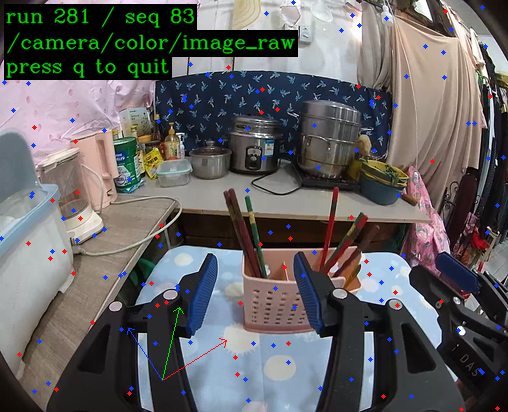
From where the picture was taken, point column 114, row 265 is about 31.3 centimeters away.
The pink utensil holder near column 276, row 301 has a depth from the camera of 24.8 centimeters.
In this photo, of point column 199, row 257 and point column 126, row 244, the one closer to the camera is point column 126, row 244.
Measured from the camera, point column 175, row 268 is 41.3 centimeters away.
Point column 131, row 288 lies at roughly 48.7 centimeters from the camera.
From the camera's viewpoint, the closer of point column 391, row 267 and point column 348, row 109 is point column 391, row 267.
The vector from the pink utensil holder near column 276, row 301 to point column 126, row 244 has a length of 35.1 centimeters.
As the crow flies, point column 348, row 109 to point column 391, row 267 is 59.3 centimeters.
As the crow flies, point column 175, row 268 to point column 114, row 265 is 14.6 centimeters.
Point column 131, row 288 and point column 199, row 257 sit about 29.0 centimeters from each other.
